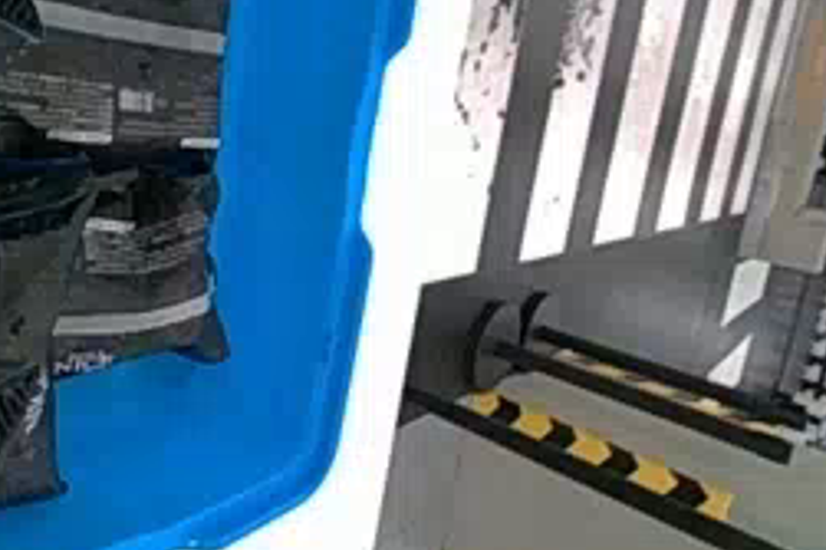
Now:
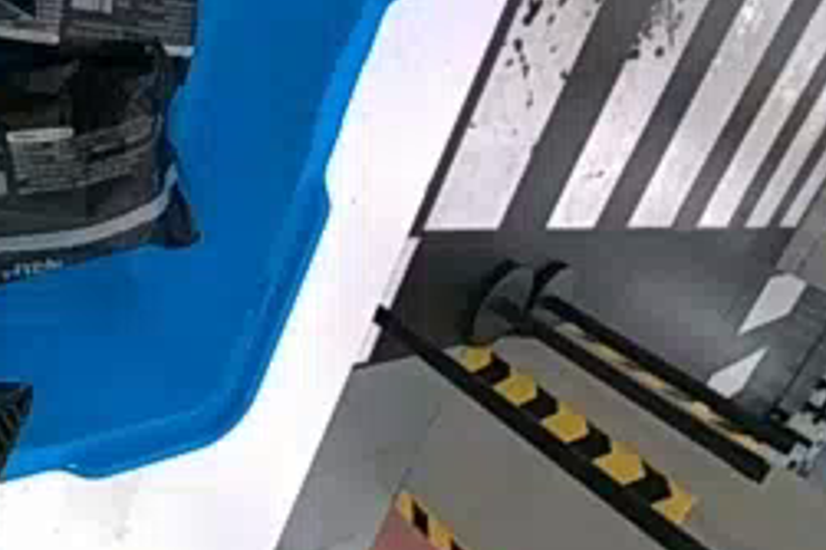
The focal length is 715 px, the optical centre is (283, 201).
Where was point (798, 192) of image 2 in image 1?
[737, 179]
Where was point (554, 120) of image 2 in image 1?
[502, 157]
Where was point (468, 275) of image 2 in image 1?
[459, 323]
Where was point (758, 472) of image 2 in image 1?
[782, 454]
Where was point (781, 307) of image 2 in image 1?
[753, 292]
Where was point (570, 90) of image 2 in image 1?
[510, 127]
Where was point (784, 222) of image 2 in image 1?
[733, 210]
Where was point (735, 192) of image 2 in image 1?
[682, 191]
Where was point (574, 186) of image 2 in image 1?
[535, 216]
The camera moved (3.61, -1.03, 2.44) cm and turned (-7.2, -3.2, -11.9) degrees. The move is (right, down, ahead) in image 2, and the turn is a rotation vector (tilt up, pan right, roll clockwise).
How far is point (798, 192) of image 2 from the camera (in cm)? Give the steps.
Same point in image 1: (737, 179)
Lens distortion: small
Without the rotation = (737, 179) rotated by (7.2, 3.2, 11.9) degrees = (801, 189)
Shift in x = 801 - 798 = 3 px, too small to triangulate
Depth ≈ 479.3 cm
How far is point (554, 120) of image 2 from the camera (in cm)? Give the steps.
Same point in image 1: (502, 157)
Lens distortion: small
Without the rotation = (502, 157) rotated by (7.2, 3.2, 11.9) degrees = (563, 117)
Shift in x = 563 - 554 = 9 px, too small to triangulate
Depth ≈ 215.8 cm
